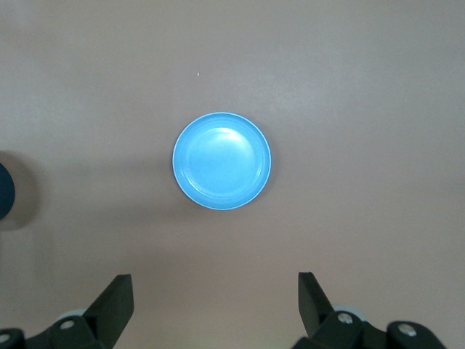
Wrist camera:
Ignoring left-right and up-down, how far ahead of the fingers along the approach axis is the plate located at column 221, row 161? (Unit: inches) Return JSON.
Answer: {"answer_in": 16.6}
